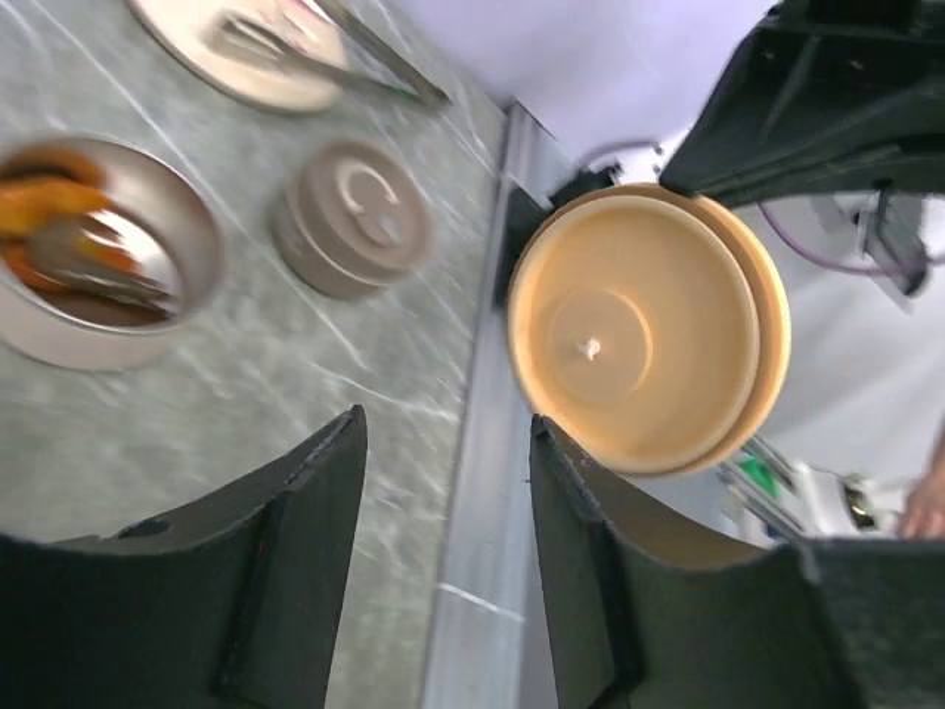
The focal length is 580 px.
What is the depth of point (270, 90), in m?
0.49
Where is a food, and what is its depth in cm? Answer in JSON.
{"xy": [45, 207], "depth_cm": 30.5}
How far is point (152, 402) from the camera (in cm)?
33.9
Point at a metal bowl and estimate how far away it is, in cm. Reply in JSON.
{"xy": [192, 251], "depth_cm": 35.6}
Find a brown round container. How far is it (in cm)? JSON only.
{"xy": [355, 219], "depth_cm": 42.5}
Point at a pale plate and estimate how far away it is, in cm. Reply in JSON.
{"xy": [281, 92], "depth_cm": 49.5}
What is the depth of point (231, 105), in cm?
46.3
